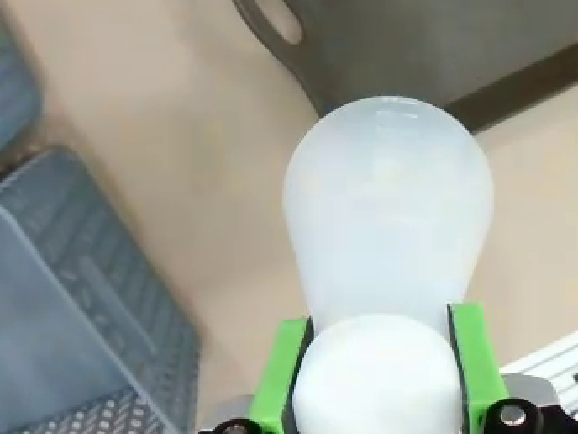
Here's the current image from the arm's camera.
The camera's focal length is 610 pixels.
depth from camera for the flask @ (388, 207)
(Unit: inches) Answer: 6.8
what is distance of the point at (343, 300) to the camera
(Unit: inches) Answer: 5.8
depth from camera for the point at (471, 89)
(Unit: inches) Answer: 15.5
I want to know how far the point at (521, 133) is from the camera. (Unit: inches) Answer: 16.1
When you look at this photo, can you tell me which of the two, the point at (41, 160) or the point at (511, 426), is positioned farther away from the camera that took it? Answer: point at (41, 160)
